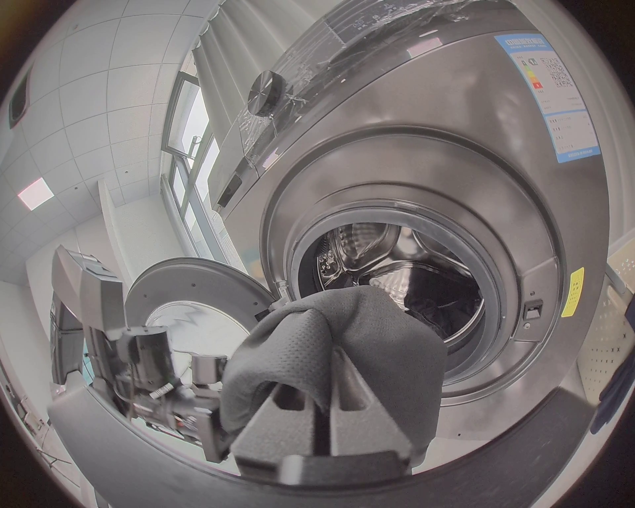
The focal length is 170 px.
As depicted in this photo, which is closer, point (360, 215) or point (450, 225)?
point (450, 225)

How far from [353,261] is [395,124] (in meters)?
0.48

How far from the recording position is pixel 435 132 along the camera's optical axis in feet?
0.32

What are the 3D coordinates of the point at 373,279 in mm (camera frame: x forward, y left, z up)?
(558, -188, -86)

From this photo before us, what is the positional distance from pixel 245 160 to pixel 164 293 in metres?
0.31

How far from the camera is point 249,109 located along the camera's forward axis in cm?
17.0

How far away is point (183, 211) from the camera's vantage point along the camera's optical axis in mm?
2658

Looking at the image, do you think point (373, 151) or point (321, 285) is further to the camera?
point (321, 285)

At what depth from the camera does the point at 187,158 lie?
202.9 cm

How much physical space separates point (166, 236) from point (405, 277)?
3857 mm

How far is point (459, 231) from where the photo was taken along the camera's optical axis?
0.12 m

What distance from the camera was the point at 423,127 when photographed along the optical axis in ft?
0.33

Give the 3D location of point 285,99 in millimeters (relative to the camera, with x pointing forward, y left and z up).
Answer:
(146, 35, 168)

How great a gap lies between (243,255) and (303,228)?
0.20 m

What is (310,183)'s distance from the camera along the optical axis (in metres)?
0.20

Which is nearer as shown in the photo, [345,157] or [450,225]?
[450,225]

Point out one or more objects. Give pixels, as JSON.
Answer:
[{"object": "cloth", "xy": [330, 337]}]

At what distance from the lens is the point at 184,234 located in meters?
2.74
